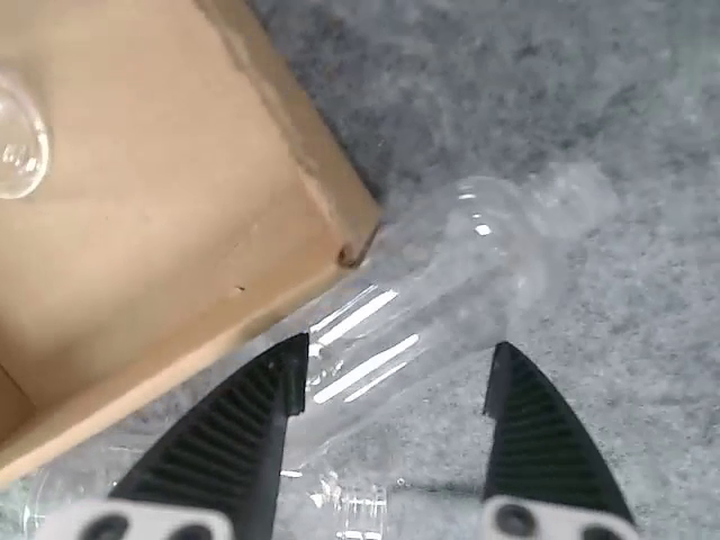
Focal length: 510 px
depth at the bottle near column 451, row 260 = 0.144 m
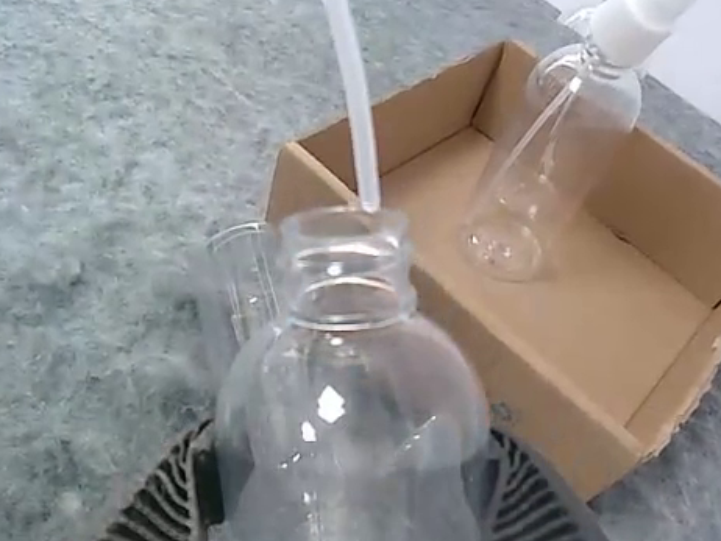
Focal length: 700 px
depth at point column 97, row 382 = 0.233 m
